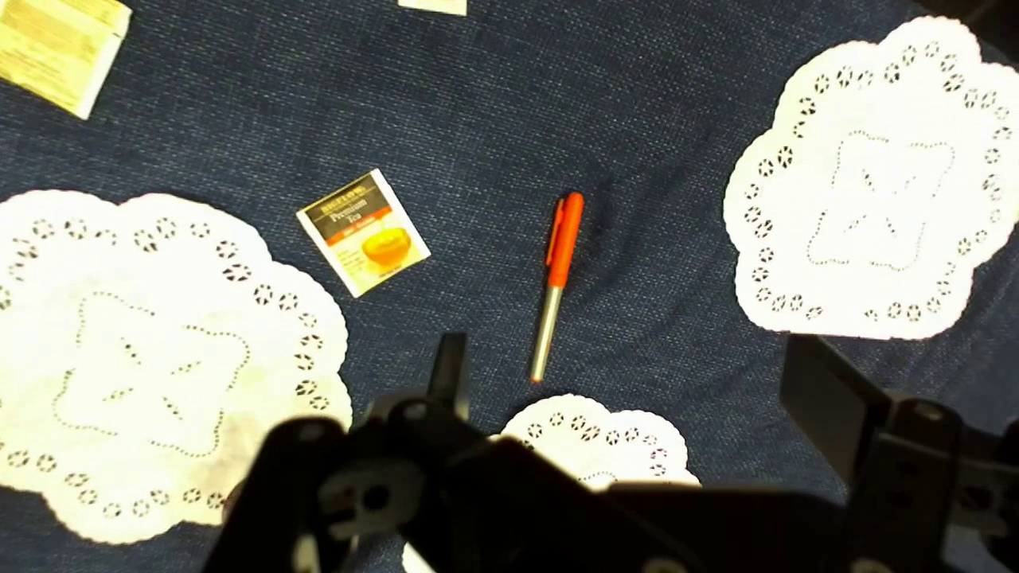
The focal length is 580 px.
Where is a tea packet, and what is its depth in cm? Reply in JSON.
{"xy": [364, 233], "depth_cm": 36.0}
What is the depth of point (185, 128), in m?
0.323
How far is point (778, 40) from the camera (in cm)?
37.9
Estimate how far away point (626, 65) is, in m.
0.362
